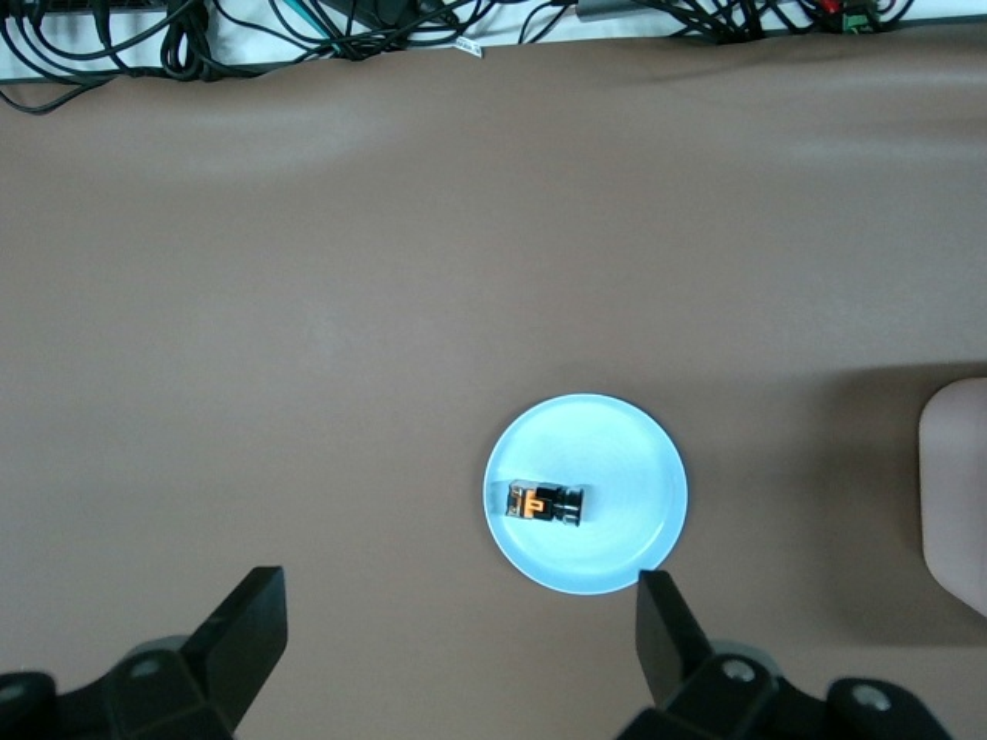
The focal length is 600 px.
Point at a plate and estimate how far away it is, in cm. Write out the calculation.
Pixel: (594, 443)
Opposite edges: (483, 494), (687, 494)
Span in the image = 687 − 483 = 204 px
Real span ≈ 18.9 cm
Depth = focal length × real span / span in the image = 600 × 18.9 / 204 = 55.6 cm
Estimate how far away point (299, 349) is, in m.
0.59
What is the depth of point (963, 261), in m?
0.54
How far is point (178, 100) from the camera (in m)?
0.60
